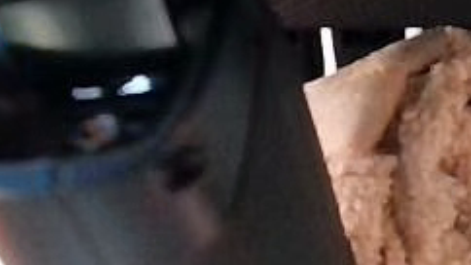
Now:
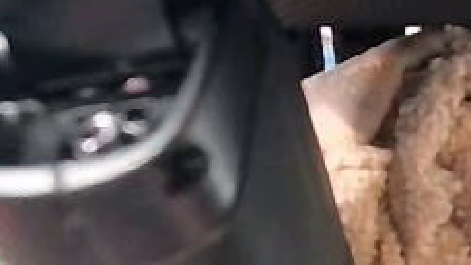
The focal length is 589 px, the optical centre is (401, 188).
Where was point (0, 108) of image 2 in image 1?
on the gripper
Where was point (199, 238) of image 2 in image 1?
on the gripper
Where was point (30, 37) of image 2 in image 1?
on the gripper
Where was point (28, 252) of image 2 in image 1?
on the gripper
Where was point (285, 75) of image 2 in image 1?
on the gripper
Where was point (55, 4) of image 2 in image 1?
on the gripper
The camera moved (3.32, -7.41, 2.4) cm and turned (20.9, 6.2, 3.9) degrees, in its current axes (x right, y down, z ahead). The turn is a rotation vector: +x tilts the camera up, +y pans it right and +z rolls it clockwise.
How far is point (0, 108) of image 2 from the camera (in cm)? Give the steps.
Same point in image 1: it moves with the camera, so can't triangulate
Estimated depth ≈ 5.9 cm
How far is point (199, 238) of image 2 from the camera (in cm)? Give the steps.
Same point in image 1: it moves with the camera, so can't triangulate
Estimated depth ≈ 5.9 cm
